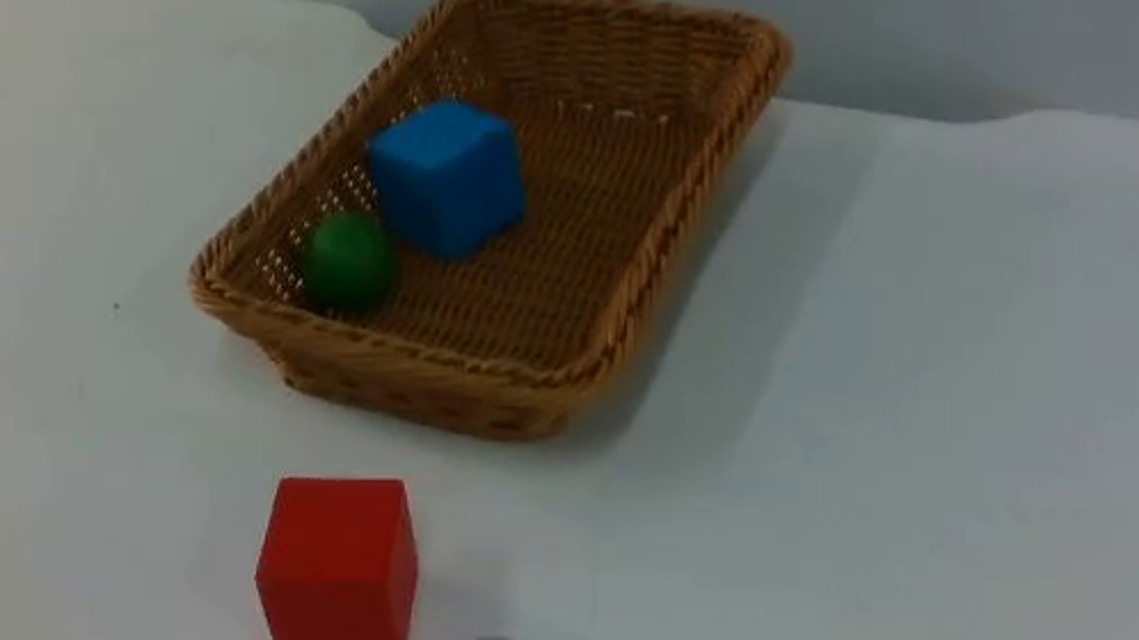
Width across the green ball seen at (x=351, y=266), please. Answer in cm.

roughly 4.2 centimetres

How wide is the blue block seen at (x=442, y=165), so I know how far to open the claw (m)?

roughly 0.067 metres

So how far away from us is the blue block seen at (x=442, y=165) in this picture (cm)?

roughly 62.6 centimetres

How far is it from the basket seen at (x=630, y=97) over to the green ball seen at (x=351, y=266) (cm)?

roughly 21.5 centimetres

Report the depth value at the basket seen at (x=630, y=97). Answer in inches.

roughly 29.1 inches

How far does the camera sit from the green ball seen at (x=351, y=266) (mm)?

roughly 611 millimetres

